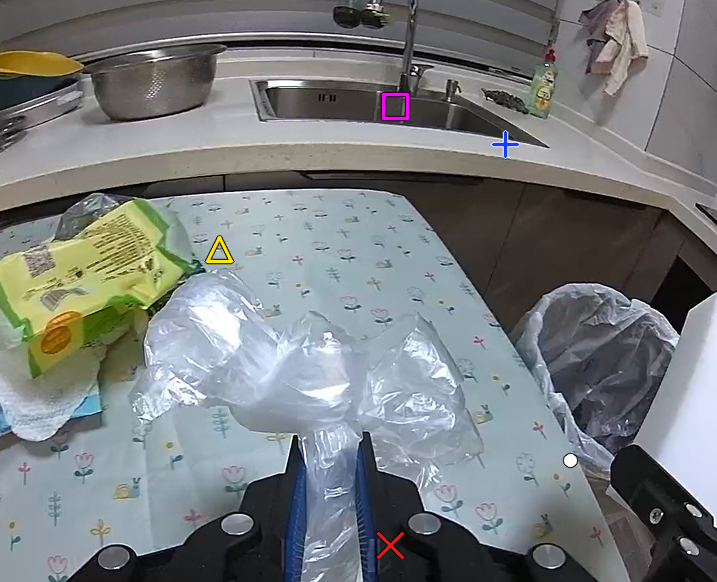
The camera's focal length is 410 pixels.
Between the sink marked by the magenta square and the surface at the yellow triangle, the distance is 0.755 m.
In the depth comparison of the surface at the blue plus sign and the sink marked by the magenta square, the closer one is the surface at the blue plus sign.
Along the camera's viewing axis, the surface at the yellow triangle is 0.417 m out.
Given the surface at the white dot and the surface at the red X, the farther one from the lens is the surface at the white dot.
